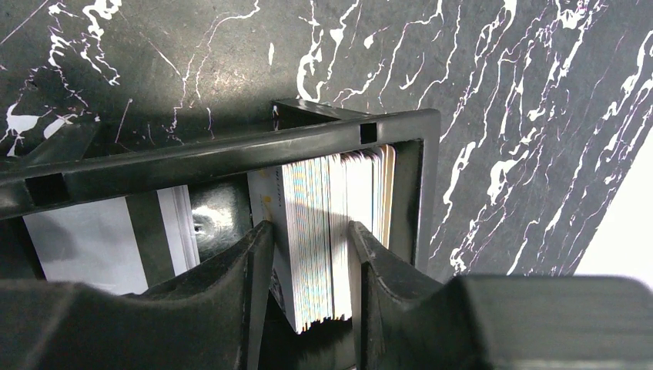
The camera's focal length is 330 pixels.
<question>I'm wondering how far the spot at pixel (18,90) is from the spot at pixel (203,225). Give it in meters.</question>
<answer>0.092</answer>
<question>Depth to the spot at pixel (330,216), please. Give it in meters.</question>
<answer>0.139</answer>
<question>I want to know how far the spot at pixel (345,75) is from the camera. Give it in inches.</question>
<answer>7.5</answer>
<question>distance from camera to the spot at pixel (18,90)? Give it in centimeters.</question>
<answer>12.8</answer>
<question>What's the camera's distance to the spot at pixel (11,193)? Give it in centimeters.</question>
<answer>7.4</answer>
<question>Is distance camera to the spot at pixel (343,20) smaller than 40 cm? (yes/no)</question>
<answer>Yes.</answer>
